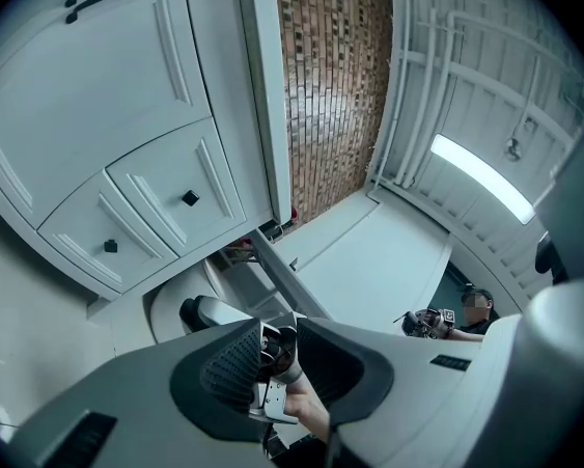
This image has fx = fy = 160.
- Work out how much farther pixel x=396, y=244 lies from the camera than pixel x=199, y=210 does.
- 1.25 metres
- Depth reading at pixel x=398, y=138?
- 1.60 metres
- Pixel x=173, y=147 is how far from the camera?
- 0.22 metres
- Depth to pixel x=405, y=115, please.
- 1.36 metres
- Report the depth value at pixel x=277, y=213.
- 0.49 metres
- How far is pixel x=173, y=147 from pixel x=393, y=134?
- 2.21 metres
